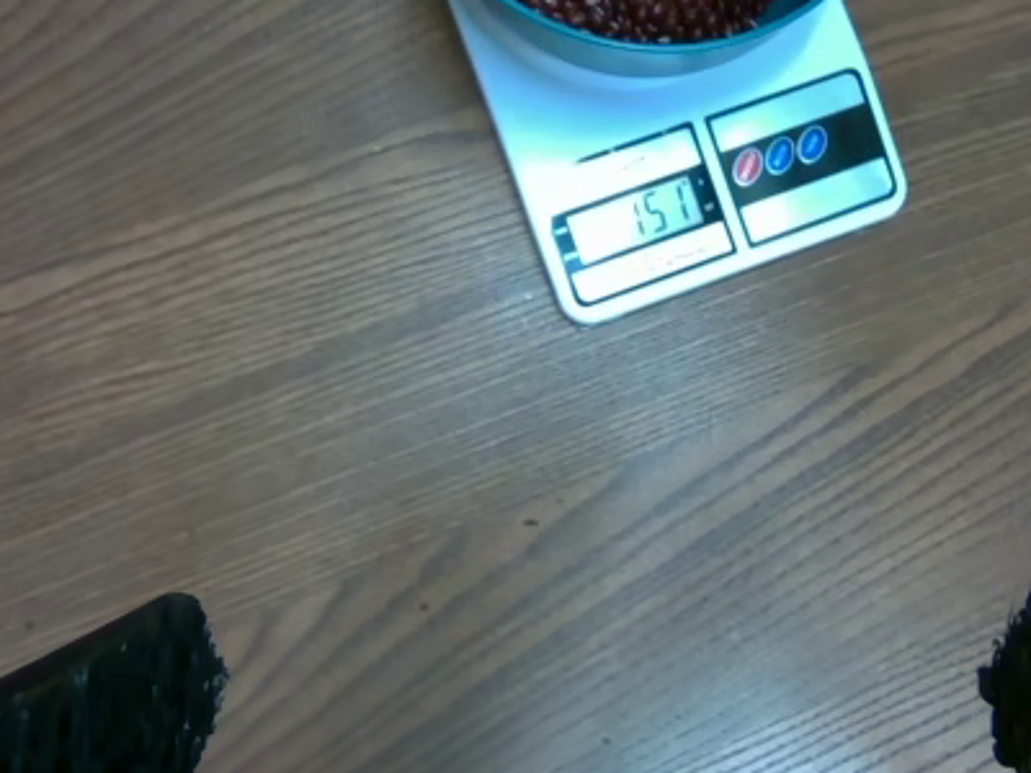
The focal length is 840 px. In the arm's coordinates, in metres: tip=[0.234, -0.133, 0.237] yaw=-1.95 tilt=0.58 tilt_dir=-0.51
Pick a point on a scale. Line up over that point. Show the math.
Scale: pixel (699, 171)
Spot straight below the gripper: (567, 503)
Error right in the image ≈ 0.050 m
Error up in the image ≈ 0.133 m
Image right, in the arm's axes = (cos(yaw), sin(yaw)) = (cos(-1.95), sin(-1.95)) = (-0.370, -0.929)
Image up, in the arm's axes = (-sin(yaw), cos(yaw)) = (0.929, -0.370)
Move = error right × image right + error up × image up = 0.050 × (-0.370, -0.929) + 0.133 × (0.929, -0.370) = (0.105, -0.096) m
Goal = tip + move = (0.234, -0.133) + (0.105, -0.096) = (0.339, -0.229) m
Length of the move = √(0.105² + (-0.096)²) = 0.142 m
Already lined up (within 0.02 m)? 0.142 ≥ 0.02, so no
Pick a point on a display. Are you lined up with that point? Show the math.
Display: pixel (653, 215)
Spot straight below the gripper: (567, 503)
Error right in the image ≈ 0.032 m
Error up in the image ≈ 0.115 m
Image right, in the arm's axes = (cos(yaw), sin(yaw)) = (cos(-1.95), sin(-1.95)) = (-0.370, -0.929)
Image up, in the arm's axes = (-sin(yaw), cos(yaw)) = (0.929, -0.370)
Move = error right × image right + error up × image up = 0.032 × (-0.370, -0.929) + 0.115 × (0.929, -0.370) = (0.095, -0.072) m
Goal = tip + move = (0.234, -0.133) + (0.095, -0.072) = (0.329, -0.205) m
Length of the move = √(0.095² + (-0.072)²) = 0.119 m
Lined up (within 0.02 m)? 0.119 ≥ 0.02, so no
